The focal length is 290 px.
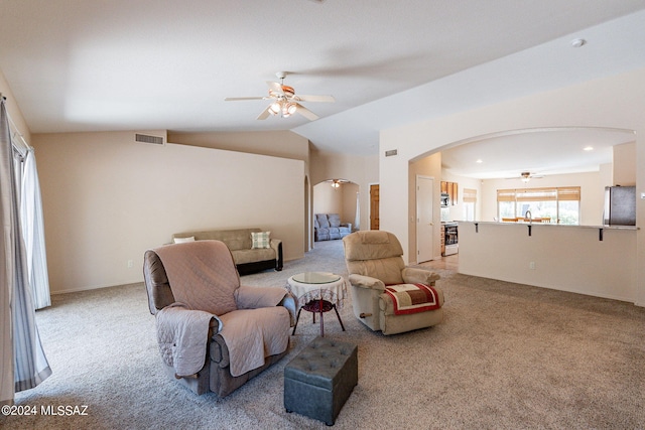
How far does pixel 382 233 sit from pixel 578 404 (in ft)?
7.71

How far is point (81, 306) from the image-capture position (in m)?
3.99

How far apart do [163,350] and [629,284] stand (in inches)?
229

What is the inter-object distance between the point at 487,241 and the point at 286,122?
488 centimetres

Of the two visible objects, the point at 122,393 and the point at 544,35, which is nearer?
the point at 122,393

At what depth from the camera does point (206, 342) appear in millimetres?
1998

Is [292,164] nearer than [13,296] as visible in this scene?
No

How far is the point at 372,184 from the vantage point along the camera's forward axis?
9625 millimetres

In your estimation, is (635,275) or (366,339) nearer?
(366,339)

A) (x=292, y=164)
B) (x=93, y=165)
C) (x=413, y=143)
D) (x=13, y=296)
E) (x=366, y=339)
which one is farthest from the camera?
(x=292, y=164)

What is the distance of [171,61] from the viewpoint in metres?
2.89

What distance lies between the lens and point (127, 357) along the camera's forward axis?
8.73 ft

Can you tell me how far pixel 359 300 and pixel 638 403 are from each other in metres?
2.18

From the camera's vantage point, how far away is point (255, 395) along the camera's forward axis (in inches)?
83.0

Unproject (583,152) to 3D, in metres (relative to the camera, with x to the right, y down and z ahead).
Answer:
(6.27, -1.50, 6.90)

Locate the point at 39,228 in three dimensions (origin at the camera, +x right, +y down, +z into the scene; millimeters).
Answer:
(-3667, 170, 3721)

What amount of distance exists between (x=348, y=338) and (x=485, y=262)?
3.81m

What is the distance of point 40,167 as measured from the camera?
4.44m

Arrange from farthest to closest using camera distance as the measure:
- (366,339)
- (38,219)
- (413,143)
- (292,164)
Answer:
(292,164)
(413,143)
(38,219)
(366,339)

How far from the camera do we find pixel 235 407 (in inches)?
78.0

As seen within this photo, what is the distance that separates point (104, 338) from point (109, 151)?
3338mm

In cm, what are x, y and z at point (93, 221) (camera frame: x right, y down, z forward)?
(-385, 10, 482)

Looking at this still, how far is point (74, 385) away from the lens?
89.2 inches
